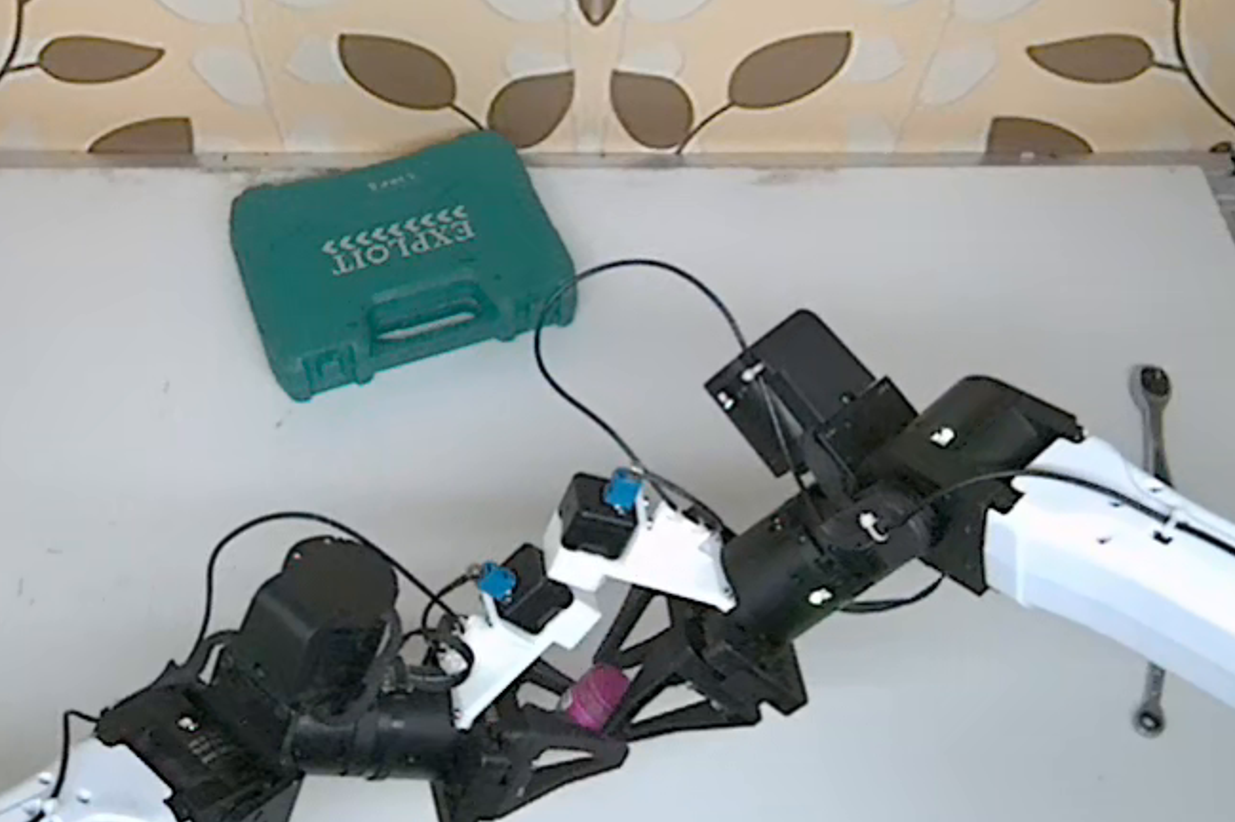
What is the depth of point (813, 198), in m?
1.22
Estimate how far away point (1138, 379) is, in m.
1.06
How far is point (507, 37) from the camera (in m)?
1.17
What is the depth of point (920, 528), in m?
0.58
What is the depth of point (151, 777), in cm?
59.4
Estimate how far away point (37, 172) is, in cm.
124.0
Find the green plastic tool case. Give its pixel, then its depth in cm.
(383, 263), 109.6 cm
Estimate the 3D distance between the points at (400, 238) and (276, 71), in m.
0.21
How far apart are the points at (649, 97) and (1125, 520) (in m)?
0.74
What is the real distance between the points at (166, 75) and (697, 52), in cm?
45.4
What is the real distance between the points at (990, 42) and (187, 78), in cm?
68.0
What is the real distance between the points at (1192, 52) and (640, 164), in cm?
47.1
